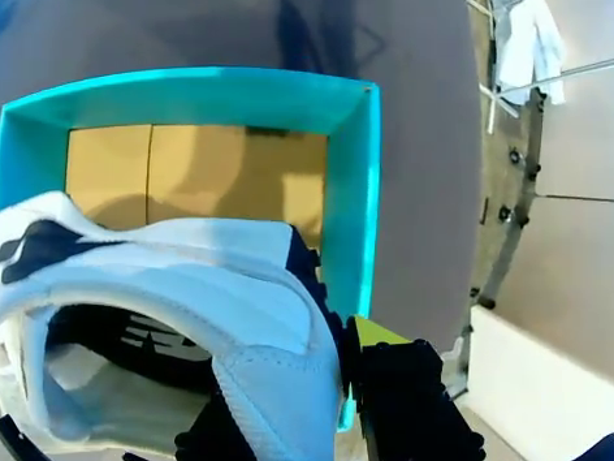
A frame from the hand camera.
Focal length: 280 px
Operator: How far from the camera would you say the teal box wall located at (359, 192) is? (Unit: cm) Number only.
Robot: 19.4
Operator: Is point (208, 215) or is point (375, 111) the farther one from the camera?
Robot: point (208, 215)
Operator: the camera and point (370, 151) more than 11 cm apart? Reply YES or NO.
Robot: YES
Operator: Which has the larger depth value, point (165, 82) or point (383, 171)?
Robot: point (383, 171)
Operator: So how far away from us is point (353, 57) in this picture? (Unit: cm) Number only.
Robot: 29.6
Operator: Estimate how far point (383, 171) lies from the teal box wall located at (359, 192) in the physical scene. (Unit: cm) Number only.
Robot: 14.6
